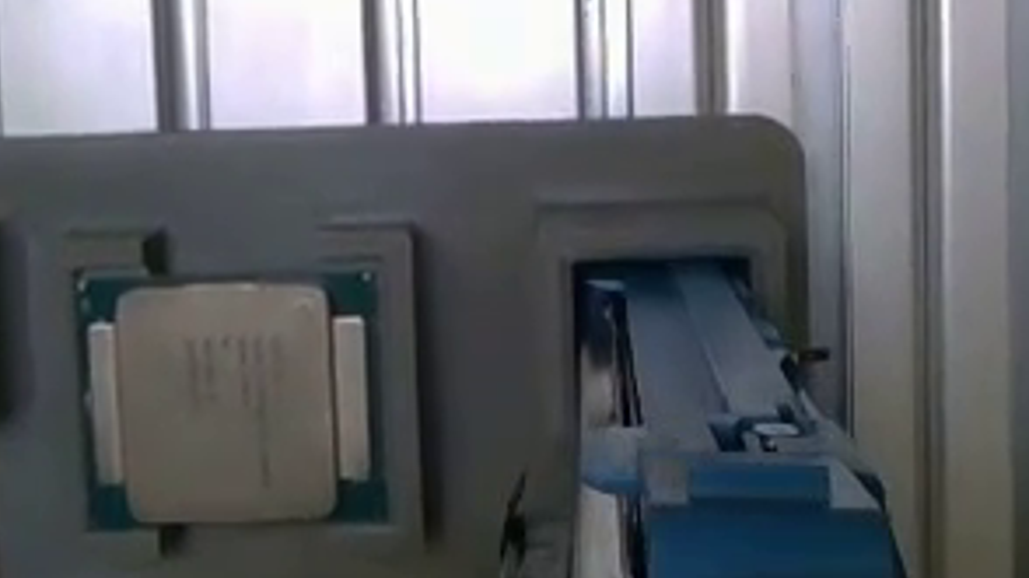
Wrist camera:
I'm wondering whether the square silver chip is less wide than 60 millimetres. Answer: Yes.
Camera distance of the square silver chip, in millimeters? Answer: Estimated at 239 millimetres.
